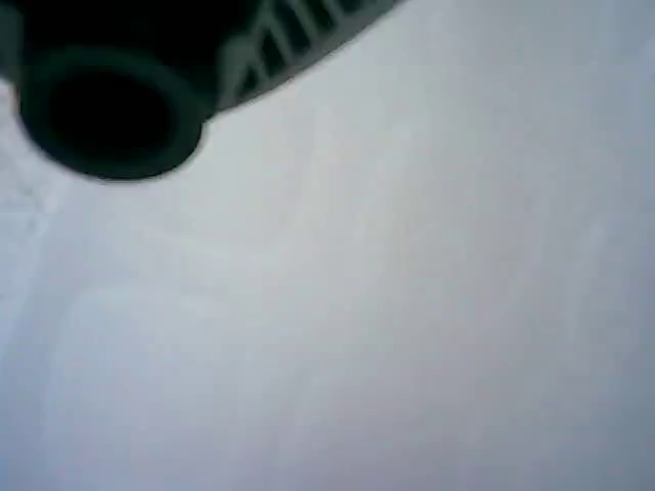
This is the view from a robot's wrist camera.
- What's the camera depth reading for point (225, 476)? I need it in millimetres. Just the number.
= 285
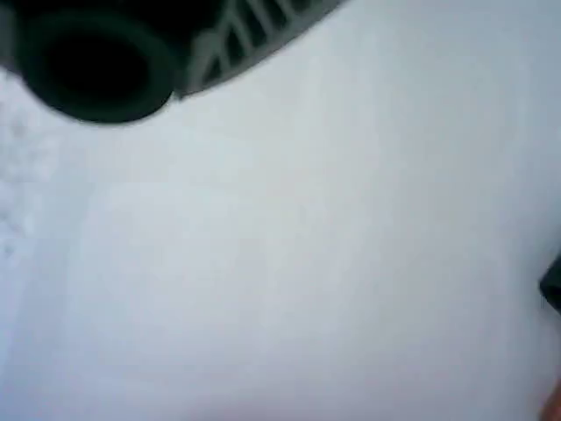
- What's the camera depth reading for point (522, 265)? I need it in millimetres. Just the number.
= 258
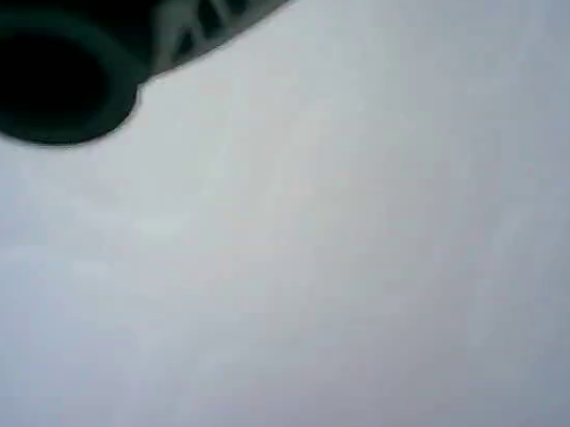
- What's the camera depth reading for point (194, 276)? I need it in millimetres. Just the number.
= 291
